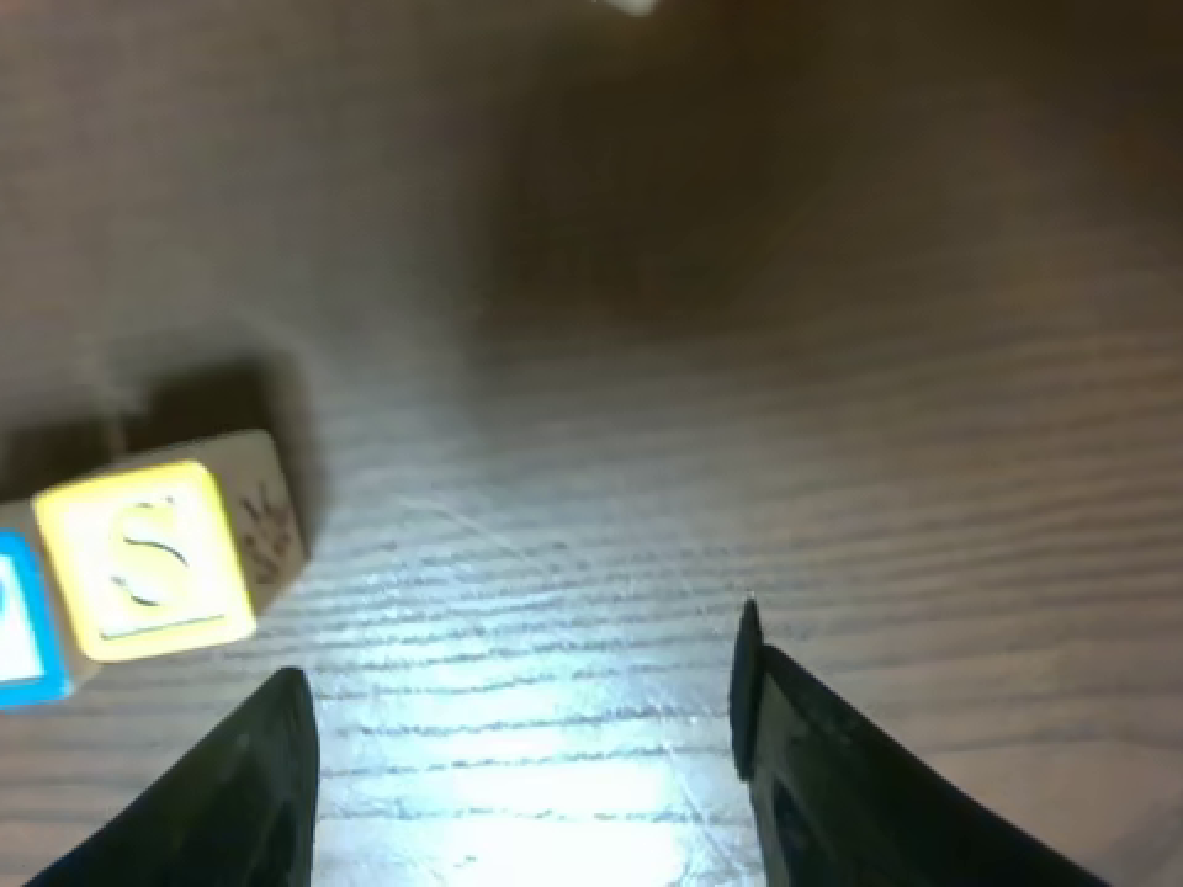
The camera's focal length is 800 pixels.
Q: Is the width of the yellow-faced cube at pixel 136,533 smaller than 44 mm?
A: yes
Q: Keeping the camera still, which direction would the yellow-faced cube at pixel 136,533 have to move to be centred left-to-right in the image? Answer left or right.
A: right
